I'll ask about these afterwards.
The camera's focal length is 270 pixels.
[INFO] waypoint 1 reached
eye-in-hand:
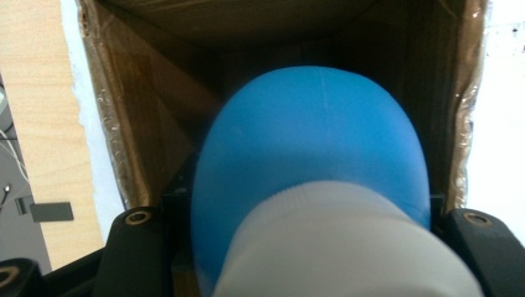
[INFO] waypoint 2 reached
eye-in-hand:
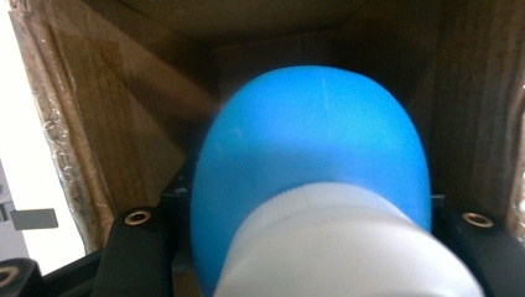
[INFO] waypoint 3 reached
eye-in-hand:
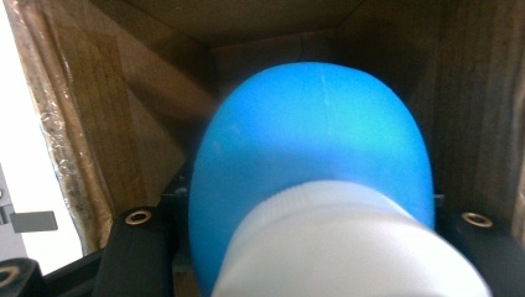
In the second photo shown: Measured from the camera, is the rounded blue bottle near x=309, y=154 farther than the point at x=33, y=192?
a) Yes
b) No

b)

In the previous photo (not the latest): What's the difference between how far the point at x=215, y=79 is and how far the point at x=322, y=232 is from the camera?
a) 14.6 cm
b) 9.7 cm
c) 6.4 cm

a)

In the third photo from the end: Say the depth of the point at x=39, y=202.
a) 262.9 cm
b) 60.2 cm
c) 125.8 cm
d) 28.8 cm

d)

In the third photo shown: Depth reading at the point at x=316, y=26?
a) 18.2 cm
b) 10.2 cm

a)

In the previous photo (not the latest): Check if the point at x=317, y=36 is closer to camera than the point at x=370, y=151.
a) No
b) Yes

a)

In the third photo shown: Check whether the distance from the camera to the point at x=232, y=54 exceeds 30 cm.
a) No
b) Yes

a)

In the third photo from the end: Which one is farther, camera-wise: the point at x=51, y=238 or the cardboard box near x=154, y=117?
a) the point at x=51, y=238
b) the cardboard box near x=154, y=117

a)

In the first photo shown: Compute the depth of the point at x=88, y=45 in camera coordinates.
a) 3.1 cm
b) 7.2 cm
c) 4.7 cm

b)

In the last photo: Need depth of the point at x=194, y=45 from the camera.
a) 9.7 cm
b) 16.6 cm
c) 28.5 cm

b)

